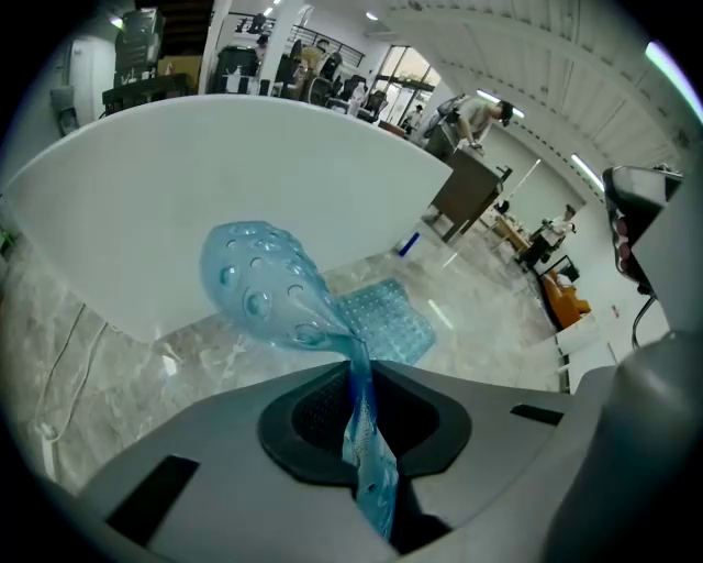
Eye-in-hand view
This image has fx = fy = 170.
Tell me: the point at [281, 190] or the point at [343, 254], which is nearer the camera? The point at [281, 190]
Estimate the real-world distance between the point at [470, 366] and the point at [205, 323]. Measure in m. Around 1.187 metres
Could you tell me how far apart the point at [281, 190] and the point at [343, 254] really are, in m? Around 0.423 metres
